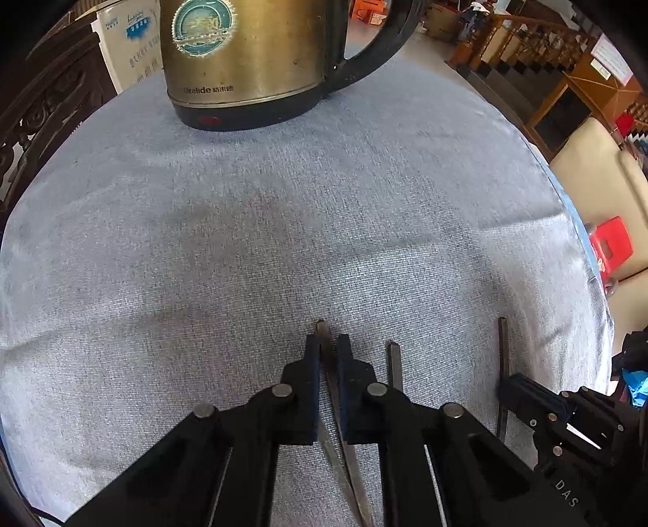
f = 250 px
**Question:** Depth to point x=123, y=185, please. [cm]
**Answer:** It's about 14.5 centimeters away.

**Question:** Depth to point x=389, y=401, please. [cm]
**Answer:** It's about 6.6 centimeters away.

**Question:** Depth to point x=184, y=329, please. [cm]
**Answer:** It's about 12.1 centimeters away.

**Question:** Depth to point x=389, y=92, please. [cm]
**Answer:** It's about 22.0 centimeters away.

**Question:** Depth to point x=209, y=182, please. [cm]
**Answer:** It's about 15.2 centimeters away.

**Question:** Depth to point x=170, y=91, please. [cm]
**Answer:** It's about 14.1 centimeters away.

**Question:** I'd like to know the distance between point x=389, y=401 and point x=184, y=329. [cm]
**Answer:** Looks like 11.2 centimeters.

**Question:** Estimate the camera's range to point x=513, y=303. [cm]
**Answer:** About 15.4 centimeters from the camera.

